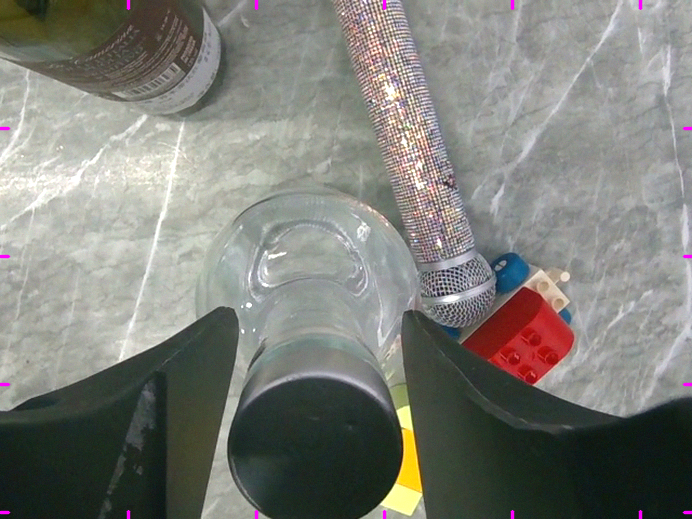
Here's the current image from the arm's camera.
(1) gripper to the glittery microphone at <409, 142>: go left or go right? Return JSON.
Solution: {"result": "right"}
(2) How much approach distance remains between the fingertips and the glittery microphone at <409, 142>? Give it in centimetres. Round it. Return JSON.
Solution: {"result_cm": 15}
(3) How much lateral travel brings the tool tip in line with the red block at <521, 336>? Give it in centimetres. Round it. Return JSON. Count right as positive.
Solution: {"right_cm": 12}
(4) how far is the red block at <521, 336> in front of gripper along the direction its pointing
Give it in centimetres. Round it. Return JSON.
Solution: {"result_cm": 6}
